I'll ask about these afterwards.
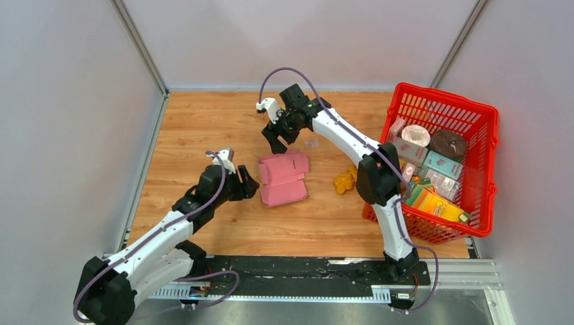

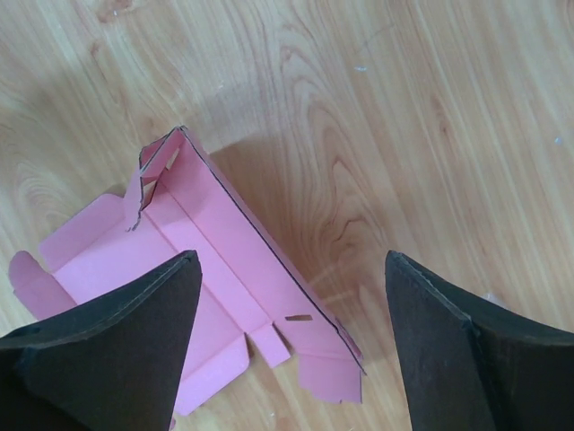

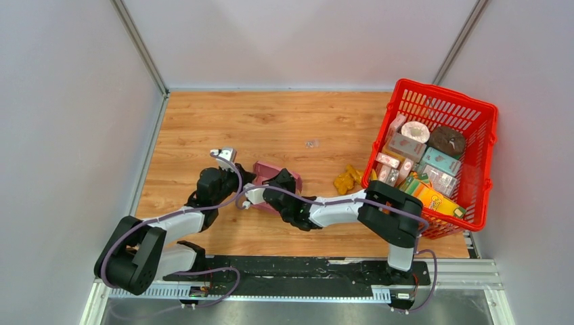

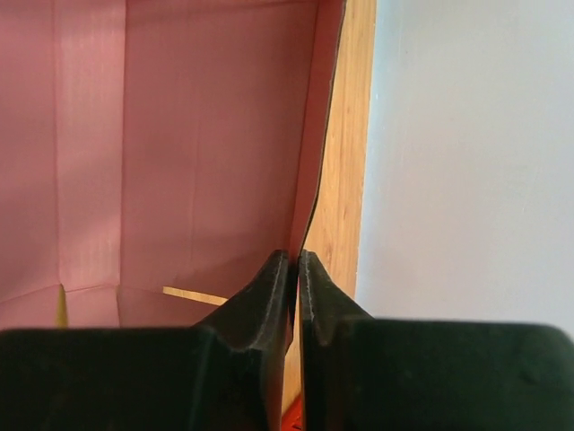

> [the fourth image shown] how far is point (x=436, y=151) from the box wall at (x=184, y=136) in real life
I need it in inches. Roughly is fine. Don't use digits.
Nineteen inches
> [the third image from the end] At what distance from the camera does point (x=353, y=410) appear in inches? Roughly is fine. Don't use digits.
Eleven inches
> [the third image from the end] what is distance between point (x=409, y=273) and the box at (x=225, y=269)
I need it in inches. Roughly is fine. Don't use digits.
Seven inches
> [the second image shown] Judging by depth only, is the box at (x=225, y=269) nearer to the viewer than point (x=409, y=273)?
No
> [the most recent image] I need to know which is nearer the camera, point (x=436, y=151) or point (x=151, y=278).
Point (x=151, y=278)
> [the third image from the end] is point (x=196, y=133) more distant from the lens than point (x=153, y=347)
Yes
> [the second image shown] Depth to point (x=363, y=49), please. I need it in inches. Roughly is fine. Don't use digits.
Nine inches
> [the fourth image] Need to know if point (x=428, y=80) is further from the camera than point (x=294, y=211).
Yes
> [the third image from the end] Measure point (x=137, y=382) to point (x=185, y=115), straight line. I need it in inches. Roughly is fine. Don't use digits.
Eight inches
